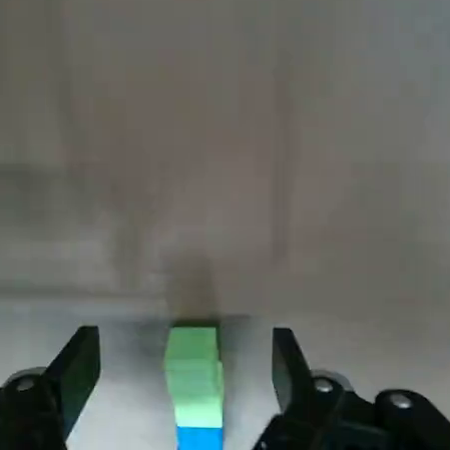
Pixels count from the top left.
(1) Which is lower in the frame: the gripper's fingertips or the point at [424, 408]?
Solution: the point at [424, 408]
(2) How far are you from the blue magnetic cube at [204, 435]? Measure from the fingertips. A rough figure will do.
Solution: 5 centimeters
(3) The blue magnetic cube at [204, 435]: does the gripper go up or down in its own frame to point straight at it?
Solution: down
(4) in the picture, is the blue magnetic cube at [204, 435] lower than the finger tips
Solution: yes
